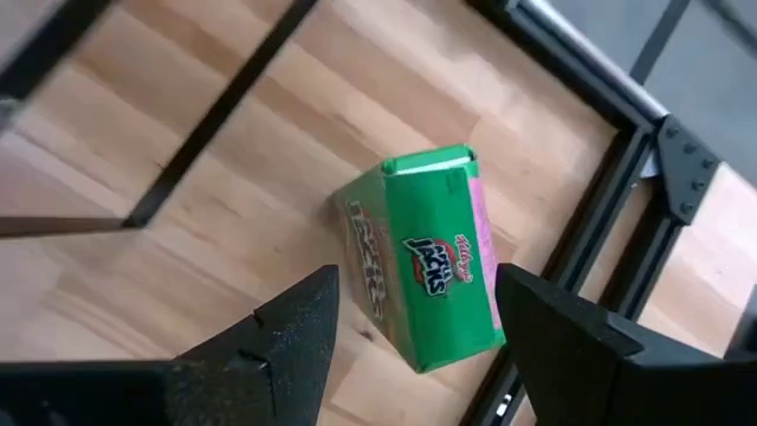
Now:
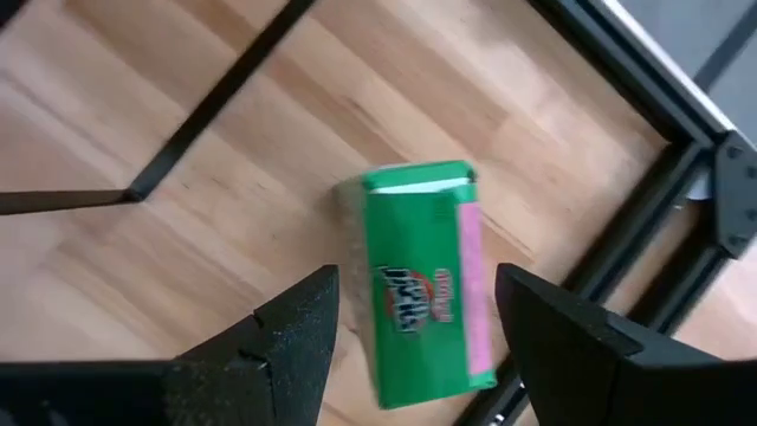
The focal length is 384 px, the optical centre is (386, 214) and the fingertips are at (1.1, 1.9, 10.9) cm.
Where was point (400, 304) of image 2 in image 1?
[428, 270]
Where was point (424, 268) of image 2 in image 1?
[445, 235]
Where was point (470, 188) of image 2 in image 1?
[474, 165]
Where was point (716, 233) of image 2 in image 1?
[669, 204]
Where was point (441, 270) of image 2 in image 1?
[460, 236]
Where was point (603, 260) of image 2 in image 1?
[578, 241]
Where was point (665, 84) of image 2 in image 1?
[608, 81]
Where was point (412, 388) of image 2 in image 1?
[446, 347]
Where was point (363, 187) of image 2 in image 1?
[382, 172]
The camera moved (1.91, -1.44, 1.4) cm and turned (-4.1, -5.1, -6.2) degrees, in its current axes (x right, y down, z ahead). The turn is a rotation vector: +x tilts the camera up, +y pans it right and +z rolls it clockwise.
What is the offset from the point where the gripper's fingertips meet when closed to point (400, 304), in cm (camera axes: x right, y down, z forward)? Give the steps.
In image 1: (428, 270)
Lens distortion: small
With the camera's turn undone = (428, 270) rotated by (4.1, 5.1, 6.2) degrees = (458, 249)
Parallax in x = 458 - 400 = 58 px
Pixels from centre = 458 - 386 = 72 px
Depth = (focal length * move right - pixels from centre * move ahead) / parallax = (384 * 1.91 - 72 * 1.4) / 58 = (733.44 - 100.8) / 58 = 632.64 / 58 = 10.9 cm
Right of the camera = (x - centre x) * depth / focal length = (400 - 386) * 10.9 / 384 = 0.4 cm
Down from the camera = (y - centre y) * depth / focal length = (304 - 214) * 10.9 / 384 = 2.6 cm
From the fingertips = (right, down, depth) - fingertips = (0.4, 2.6, 10.9) - (1.1, 1.9, 10.9) = (-0.7, 0.7, 0.0) cm
Between the fingers? yes
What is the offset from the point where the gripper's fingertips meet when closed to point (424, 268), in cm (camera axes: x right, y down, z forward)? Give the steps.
In image 1: (445, 235)
Lens distortion: small
With the camera's turn undone = (445, 235) rotated by (4.1, 5.1, 6.2) degrees = (479, 216)
Parallax in x = 479 - 424 = 55 px
Pixels from centre = 479 - 386 = 93 px
Depth = (focal length * move right - pixels from centre * move ahead) / parallax = (384 * 1.91 - 93 * 1.4) / 55 = (733.44 - 130.2) / 55 = 603.24 / 55 = 11.0 cm
Right of the camera = (x - centre x) * depth / focal length = (424 - 386) * 11.0 / 384 = 1.1 cm
Down from the camera = (y - centre y) * depth / focal length = (268 - 214) * 11.0 / 384 = 1.5 cm
From the fingertips = (right, down, depth) - fingertips = (1.1, 1.5, 11.0) - (1.1, 1.9, 10.9) = (0.0, -0.4, 0.1) cm
Between the fingers? yes
